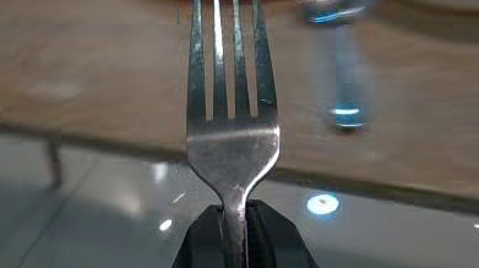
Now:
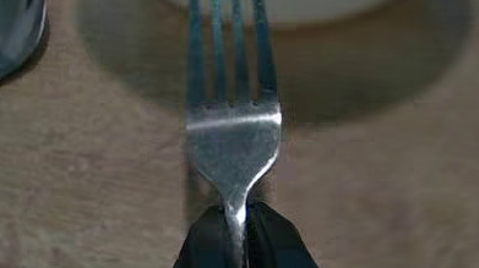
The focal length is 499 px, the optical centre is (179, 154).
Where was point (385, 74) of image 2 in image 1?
out of view
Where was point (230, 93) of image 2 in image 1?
moved
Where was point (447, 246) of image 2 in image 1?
out of view
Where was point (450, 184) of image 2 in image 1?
out of view
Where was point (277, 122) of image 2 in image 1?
moved
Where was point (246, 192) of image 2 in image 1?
on the gripper
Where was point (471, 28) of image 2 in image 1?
out of view
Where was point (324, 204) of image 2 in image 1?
out of view
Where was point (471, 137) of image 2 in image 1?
out of view
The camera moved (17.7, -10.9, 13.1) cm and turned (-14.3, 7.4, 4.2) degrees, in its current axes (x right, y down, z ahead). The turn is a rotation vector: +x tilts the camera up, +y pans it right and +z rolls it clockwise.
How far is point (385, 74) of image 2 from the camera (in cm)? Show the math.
Match in image 1: out of view, so can't triangulate
Depth by eye ≈ 16.1 cm
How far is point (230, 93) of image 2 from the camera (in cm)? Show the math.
Match in image 1: it moved, so can't triangulate
Depth by eye ≈ 12.7 cm
